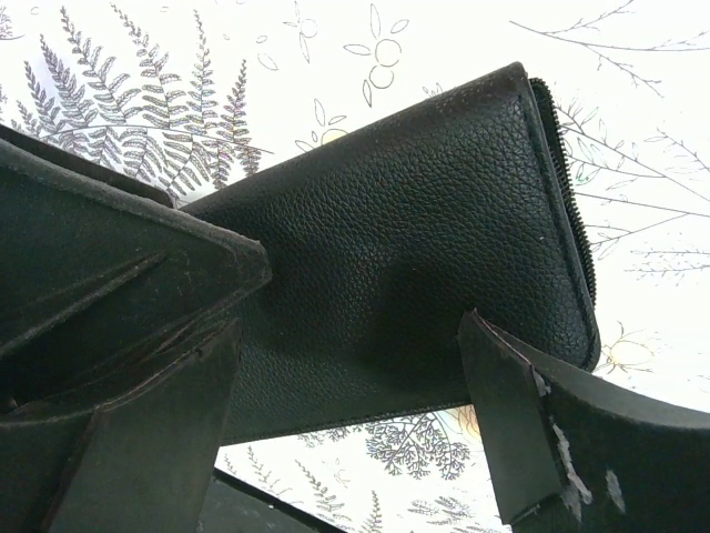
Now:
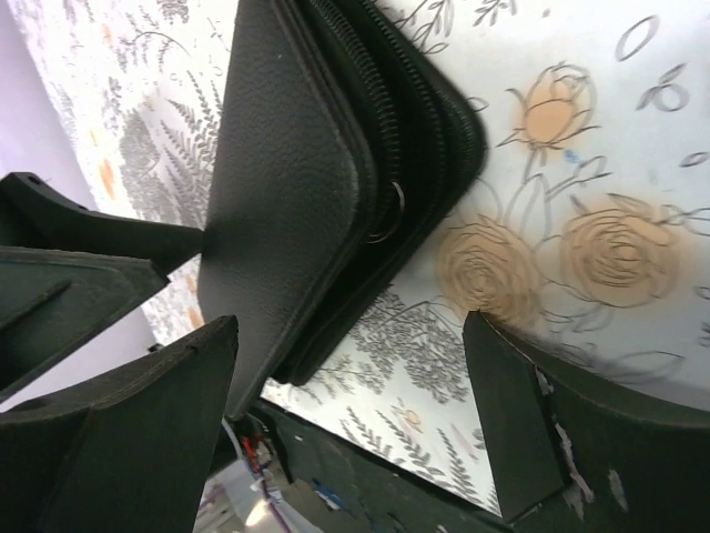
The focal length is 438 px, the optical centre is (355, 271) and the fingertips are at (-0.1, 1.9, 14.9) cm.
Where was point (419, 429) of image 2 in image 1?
[346, 485]
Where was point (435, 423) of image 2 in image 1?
[372, 486]
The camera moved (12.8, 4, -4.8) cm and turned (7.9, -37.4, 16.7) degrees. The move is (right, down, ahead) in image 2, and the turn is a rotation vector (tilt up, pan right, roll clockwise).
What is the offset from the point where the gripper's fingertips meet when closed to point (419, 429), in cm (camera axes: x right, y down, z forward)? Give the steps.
In image 1: (346, 485)
Lens distortion: small
With the camera's turn undone = (346, 485) rotated by (-7.9, 37.4, -16.7) degrees = (803, 591)
Disparity in x = 803 - 419 = 384 px
Pixels from centre = 803 - 355 = 448 px
Depth = (focal length * move right - pixels from centre * move ahead) / disparity = (438 * 12.8 - 448 * (-4.8)) / 384 = (5606.4 - (-2150.4)) / 384 = 7756.8 / 384 = 20.2 cm
Right of the camera = (x - centre x) * depth / focal length = (419 - 355) * 20.2 / 438 = 3.0 cm
Down from the camera = (y - centre y) * depth / focal length = (429 - 271) * 20.2 / 438 = 7.3 cm
From the fingertips = (right, down, depth) - fingertips = (3.0, 7.3, 20.2) - (-0.1, 1.9, 14.9) = (3.1, 5.4, 5.3) cm
Between the fingers? no
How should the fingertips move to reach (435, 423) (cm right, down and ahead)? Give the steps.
In image 1: (372, 486)
Lens distortion: small
With the camera's turn undone = (372, 486) rotated by (-7.9, 37.4, -16.7) degrees = (857, 597)
Disparity in x = 857 - 435 = 422 px
Pixels from centre = 857 - 355 = 502 px
Depth = (focal length * move right - pixels from centre * move ahead) / disparity = (438 * 12.8 - 502 * (-4.8)) / 422 = (5606.4 - (-2409.6)) / 422 = 8016 / 422 = 19.0 cm
Right of the camera = (x - centre x) * depth / focal length = (435 - 355) * 19.0 / 438 = 3.5 cm
Down from the camera = (y - centre y) * depth / focal length = (423 - 271) * 19.0 / 438 = 6.6 cm
From the fingertips = (right, down, depth) - fingertips = (3.5, 6.6, 19.0) - (-0.1, 1.9, 14.9) = (3.6, 4.7, 4.1) cm
Between the fingers? no
